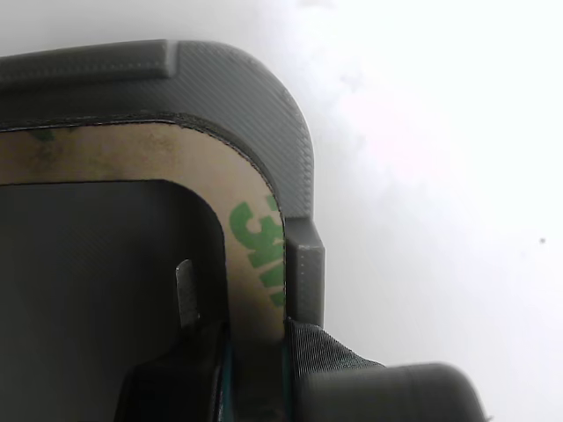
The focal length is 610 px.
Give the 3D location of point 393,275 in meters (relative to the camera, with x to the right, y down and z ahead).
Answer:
(0.036, 0.018, 0.215)

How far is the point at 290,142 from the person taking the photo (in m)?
0.146

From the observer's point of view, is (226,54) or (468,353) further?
(468,353)

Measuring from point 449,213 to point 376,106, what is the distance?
47 millimetres

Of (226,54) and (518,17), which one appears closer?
(226,54)

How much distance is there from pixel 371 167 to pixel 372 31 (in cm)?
4.6

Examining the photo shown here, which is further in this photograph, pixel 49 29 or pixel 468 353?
pixel 468 353

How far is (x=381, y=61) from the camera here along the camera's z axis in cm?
19.2

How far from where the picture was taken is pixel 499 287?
0.220 meters

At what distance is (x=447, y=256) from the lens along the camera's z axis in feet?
0.703

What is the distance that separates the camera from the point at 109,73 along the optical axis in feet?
0.396

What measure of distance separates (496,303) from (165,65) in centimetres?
16.1

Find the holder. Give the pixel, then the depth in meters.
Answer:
[264,97], 0.142 meters

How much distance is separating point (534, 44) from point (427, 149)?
5.8 cm

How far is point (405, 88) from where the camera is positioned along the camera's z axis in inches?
7.68

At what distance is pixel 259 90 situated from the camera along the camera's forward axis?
0.141m

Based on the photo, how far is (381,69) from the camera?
19.3cm

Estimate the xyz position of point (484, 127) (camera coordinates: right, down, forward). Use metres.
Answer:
(0.068, -0.034, 0.201)
